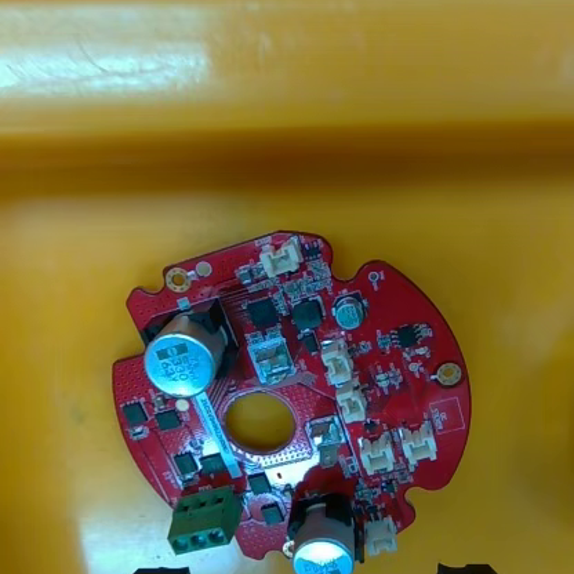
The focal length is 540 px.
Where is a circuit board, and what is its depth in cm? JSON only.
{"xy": [373, 388], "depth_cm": 13.7}
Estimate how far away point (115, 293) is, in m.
0.134
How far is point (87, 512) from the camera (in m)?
0.153
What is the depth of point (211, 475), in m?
0.148
